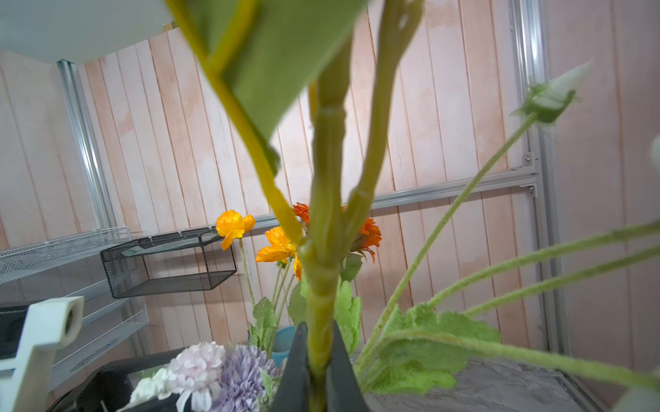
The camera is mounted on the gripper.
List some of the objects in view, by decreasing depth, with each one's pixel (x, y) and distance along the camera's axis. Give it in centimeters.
- black mesh basket: [191, 260], 74.4 cm
- black plastic bin: [109, 388], 21.2 cm

